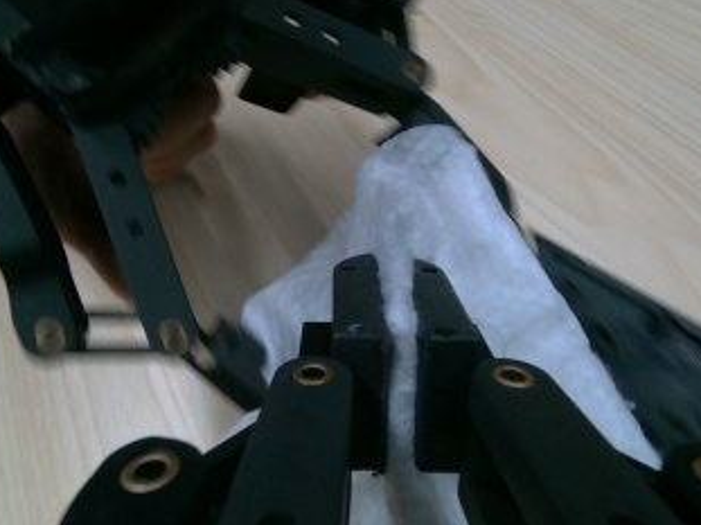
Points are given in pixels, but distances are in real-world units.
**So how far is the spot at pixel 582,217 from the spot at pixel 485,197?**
8.6 cm

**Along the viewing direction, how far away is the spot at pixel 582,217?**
17.4 cm

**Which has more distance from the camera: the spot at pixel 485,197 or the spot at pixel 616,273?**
The spot at pixel 616,273

